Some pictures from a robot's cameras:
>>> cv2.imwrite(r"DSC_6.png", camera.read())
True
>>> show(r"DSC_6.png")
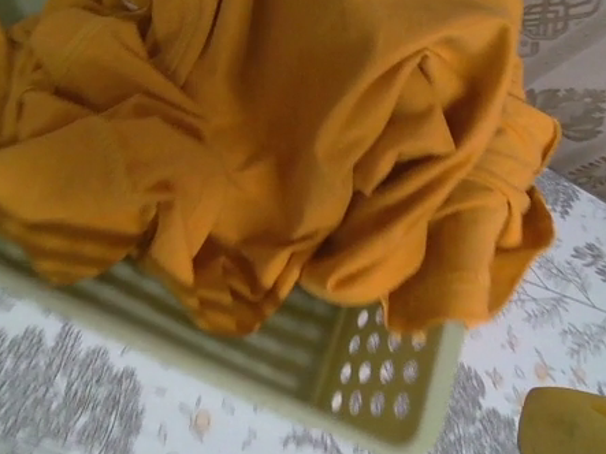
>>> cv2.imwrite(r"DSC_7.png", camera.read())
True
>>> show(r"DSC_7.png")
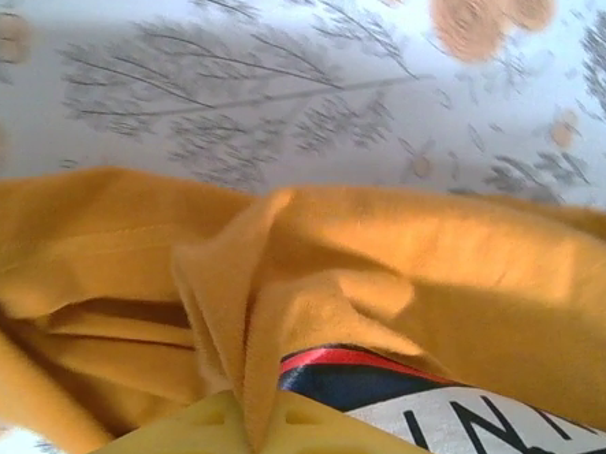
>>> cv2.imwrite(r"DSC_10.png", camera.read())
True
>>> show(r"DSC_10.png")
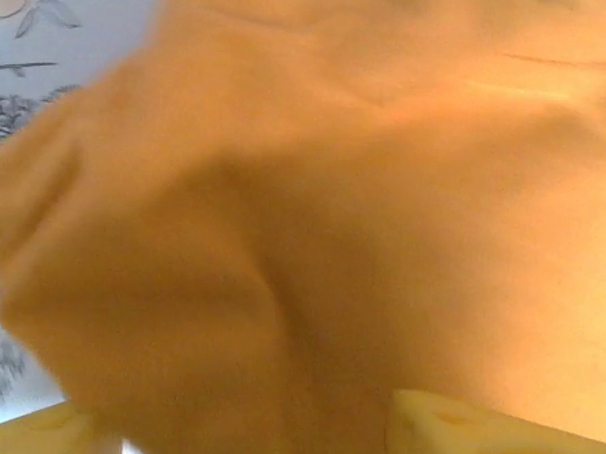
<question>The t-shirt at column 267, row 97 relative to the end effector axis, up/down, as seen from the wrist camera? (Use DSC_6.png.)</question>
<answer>Up by 18mm.</answer>
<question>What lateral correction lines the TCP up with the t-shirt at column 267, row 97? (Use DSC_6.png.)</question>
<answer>Right by 8mm.</answer>
